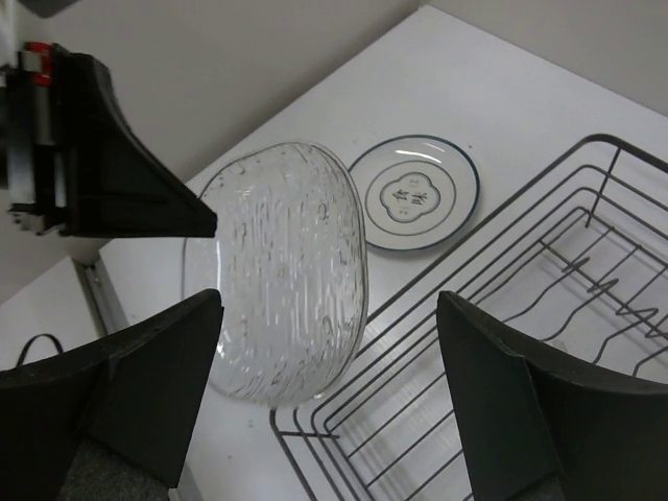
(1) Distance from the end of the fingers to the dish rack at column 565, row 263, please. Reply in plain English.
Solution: Around 386mm, I'd say.
